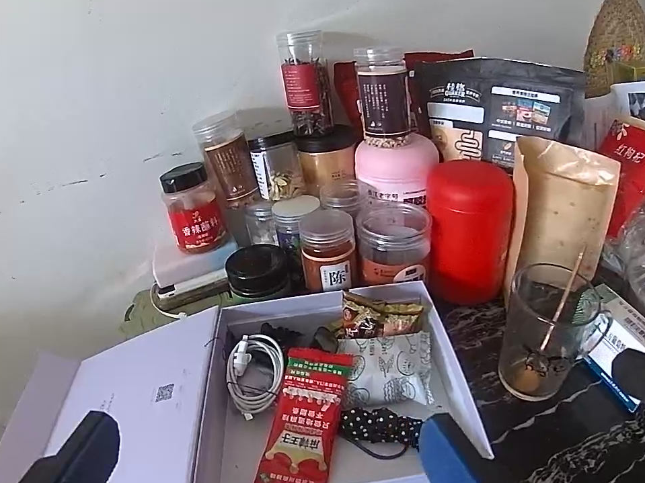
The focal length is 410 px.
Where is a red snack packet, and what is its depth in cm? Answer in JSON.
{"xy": [296, 457], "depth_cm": 32.9}
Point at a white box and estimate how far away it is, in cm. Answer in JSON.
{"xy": [188, 445], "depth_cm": 31.0}
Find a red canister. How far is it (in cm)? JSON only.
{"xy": [469, 194], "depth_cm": 38.6}
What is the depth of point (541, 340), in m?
0.287
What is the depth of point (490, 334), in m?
0.420
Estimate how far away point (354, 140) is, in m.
0.506
